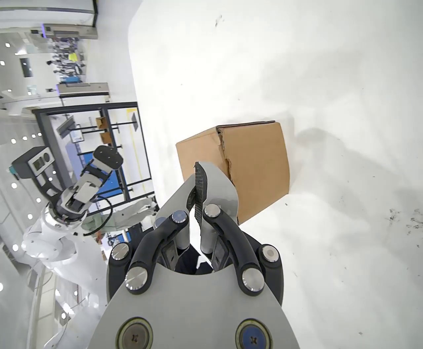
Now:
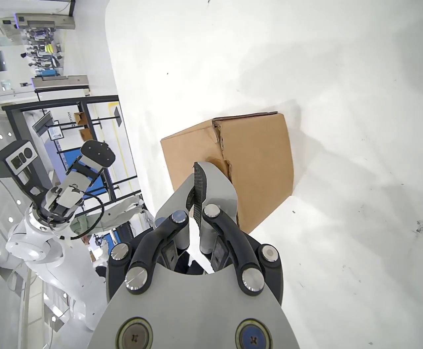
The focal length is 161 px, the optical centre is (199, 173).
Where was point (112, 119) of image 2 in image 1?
[129, 124]
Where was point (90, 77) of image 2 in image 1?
[110, 84]
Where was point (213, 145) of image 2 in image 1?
[217, 147]
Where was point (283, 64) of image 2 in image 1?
[280, 78]
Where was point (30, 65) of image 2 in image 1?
[55, 72]
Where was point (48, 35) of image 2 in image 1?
[72, 44]
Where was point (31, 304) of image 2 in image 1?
[43, 299]
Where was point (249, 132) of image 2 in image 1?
[248, 135]
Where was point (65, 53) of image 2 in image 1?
[88, 62]
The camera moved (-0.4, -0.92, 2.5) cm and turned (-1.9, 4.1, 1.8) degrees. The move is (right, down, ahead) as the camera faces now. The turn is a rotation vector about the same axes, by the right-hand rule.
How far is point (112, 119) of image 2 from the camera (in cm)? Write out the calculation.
Same point in image 1: (129, 124)
Lens distortion: small
With the camera's turn undone = (129, 124) rotated by (1.9, -4.1, -1.8) degrees = (112, 119)
Disparity in x = 112 - 112 = 0 px, too small to triangulate
Depth ≈ 272.1 cm
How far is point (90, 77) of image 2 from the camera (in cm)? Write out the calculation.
Same point in image 1: (110, 84)
Lens distortion: too large to triangulate
Depth ≈ 304.1 cm
